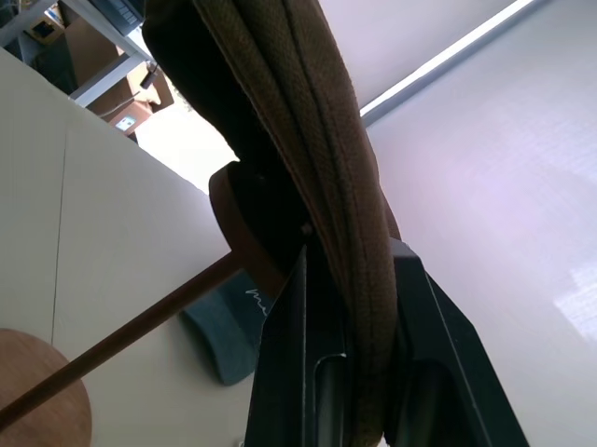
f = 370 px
**how far away is the surface at <240, 75> from the camera in this shot
[A] 13.5 cm [B] 9.2 cm [C] 19.8 cm [D] 6.2 cm**
[D]

**the camera and the surface at <594, 323> more than 30 cm apart?
[A] No [B] Yes**
[B]

**Does the surface at <576, 336> fall at a range of less than 25 cm from the camera?
[A] Yes [B] No**
[B]

**the depth at the surface at <350, 429>?
[A] 0.7 cm [B] 1.5 cm [C] 3.1 cm [D] 6.5 cm**
[D]

**Between the surface at <303, 67> and the surface at <480, 16>, which is further from where the shot was taken?
[A] the surface at <480, 16> [B] the surface at <303, 67>**
[A]

